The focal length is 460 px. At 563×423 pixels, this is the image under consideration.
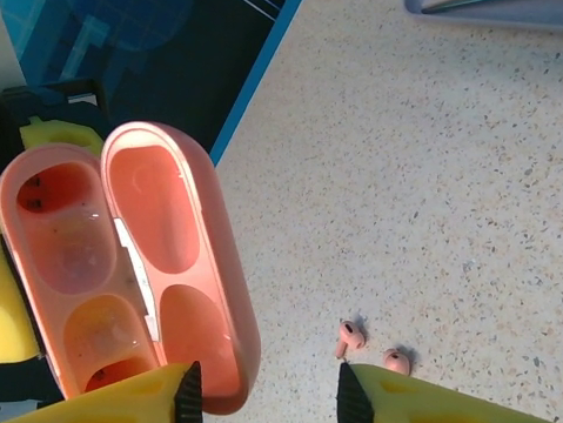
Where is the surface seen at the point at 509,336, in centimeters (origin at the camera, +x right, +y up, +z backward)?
(13.3, -7.3, -27.2)

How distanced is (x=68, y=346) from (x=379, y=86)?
1.359ft

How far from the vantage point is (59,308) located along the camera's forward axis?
3.67 inches

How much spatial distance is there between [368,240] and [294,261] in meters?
0.10

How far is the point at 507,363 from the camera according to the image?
267 mm

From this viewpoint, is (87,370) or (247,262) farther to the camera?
(247,262)

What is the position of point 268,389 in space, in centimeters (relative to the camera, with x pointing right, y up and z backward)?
(-1.2, -16.3, -41.9)

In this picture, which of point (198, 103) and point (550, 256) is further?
point (198, 103)

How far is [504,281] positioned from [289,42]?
47.7 centimetres

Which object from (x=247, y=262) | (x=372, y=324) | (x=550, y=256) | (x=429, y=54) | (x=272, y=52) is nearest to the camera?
(x=550, y=256)

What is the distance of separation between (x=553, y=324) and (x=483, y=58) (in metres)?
0.21

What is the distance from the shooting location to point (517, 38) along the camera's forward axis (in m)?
0.34

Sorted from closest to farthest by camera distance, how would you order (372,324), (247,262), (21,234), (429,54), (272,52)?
(21,234), (372,324), (429,54), (247,262), (272,52)

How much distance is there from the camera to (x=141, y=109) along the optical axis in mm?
695

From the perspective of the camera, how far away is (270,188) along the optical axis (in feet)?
1.79

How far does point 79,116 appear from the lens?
143mm

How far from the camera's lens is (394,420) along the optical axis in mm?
66

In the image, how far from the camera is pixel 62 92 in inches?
6.02

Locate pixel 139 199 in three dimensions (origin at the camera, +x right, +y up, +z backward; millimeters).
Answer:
(-29, 2, -91)

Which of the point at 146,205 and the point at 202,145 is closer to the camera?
the point at 146,205

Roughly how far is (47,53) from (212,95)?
0.800ft

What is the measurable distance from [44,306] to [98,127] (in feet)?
0.23

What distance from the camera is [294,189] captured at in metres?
0.51
